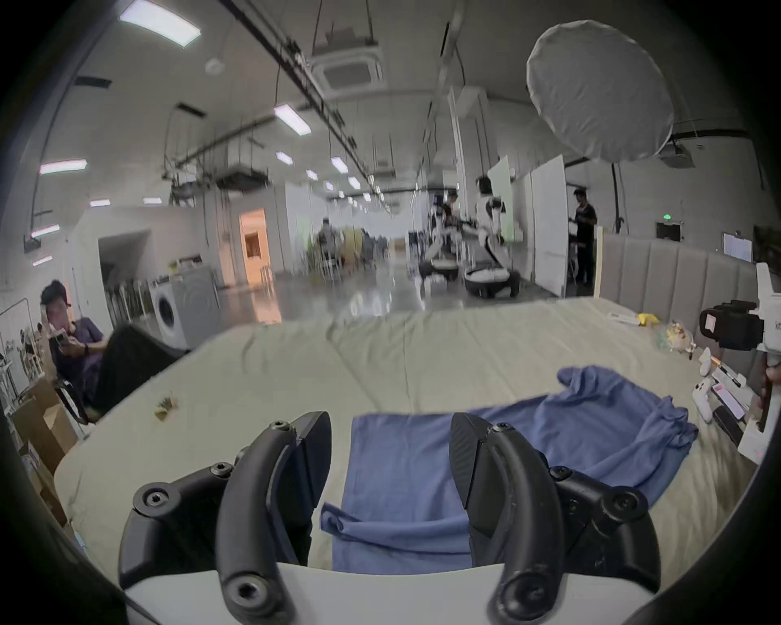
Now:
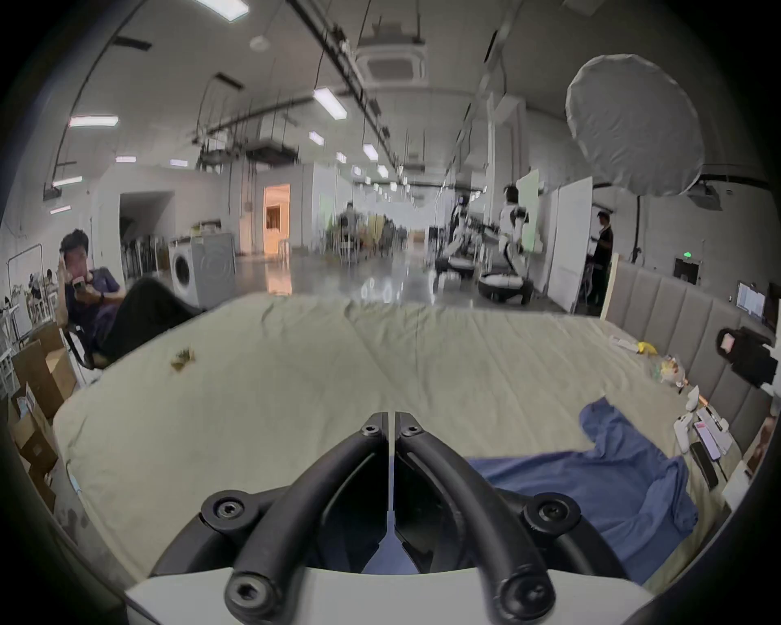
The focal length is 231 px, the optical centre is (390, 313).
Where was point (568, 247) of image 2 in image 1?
[549, 231]
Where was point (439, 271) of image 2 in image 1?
[424, 276]
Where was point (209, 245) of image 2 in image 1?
[188, 281]
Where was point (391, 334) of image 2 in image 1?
[377, 351]
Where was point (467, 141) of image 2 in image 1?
[433, 140]
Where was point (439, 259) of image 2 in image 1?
[422, 263]
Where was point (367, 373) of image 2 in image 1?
[352, 400]
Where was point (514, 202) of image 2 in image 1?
[488, 193]
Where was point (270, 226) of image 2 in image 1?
[250, 254]
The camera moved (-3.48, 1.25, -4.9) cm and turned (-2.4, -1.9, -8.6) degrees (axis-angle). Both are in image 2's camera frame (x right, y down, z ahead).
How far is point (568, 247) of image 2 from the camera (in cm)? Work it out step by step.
Same point in image 1: (549, 231)
Lens distortion: too large to triangulate
Depth: about 240.3 cm
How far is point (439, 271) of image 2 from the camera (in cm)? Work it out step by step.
Same point in image 1: (424, 276)
Lens distortion: small
Without the rotation = (424, 276) rotated by (2.4, 1.9, 8.6) degrees = (438, 272)
Disparity in x = 438 - 439 = -1 px, too small to triangulate
Depth: about 396.8 cm
